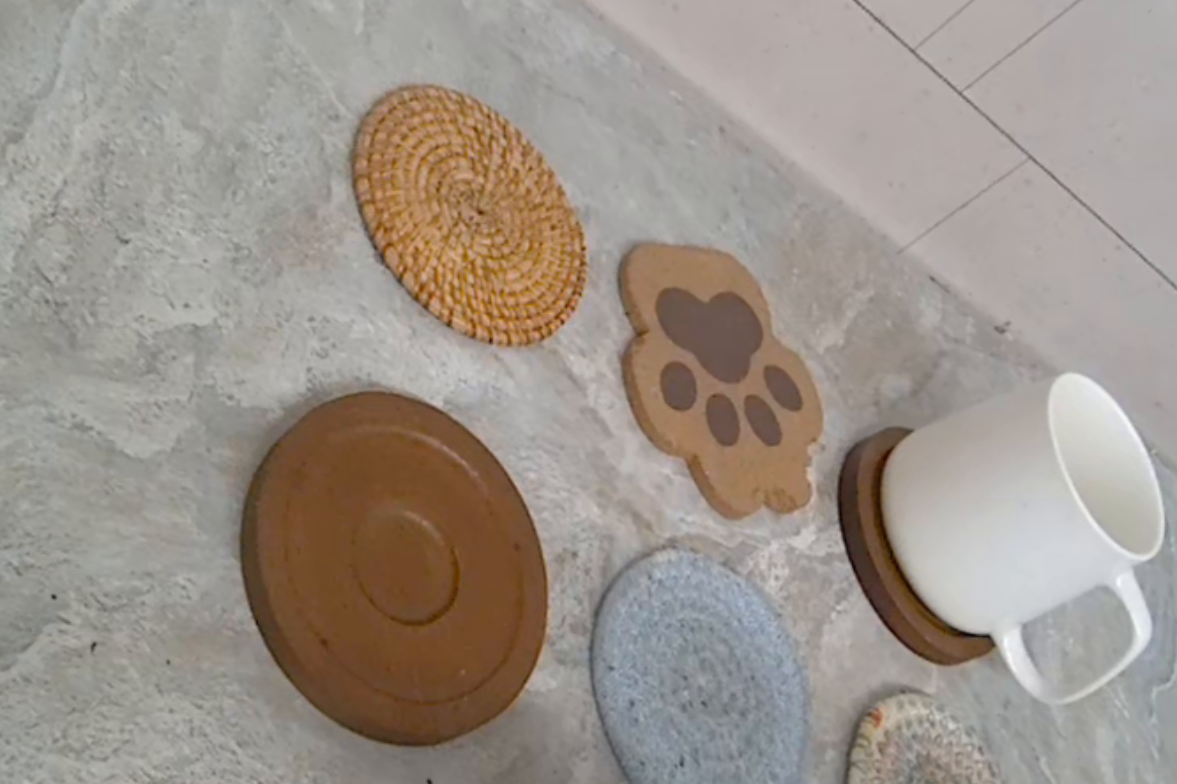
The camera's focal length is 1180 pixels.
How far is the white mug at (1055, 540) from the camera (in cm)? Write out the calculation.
Physical size ~ 11.4 cm
Opposite edges: (920, 597), (1161, 496)
Size in the image = sqrt((1161 - 920)**2 + (597 - 496)**2) = 261 px
Depth = focal length * physical size / size in the image = 1180 * 11.4 / 261 = 51.5 cm
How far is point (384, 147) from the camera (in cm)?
45.2
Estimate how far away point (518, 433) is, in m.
0.446
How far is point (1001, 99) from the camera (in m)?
0.623
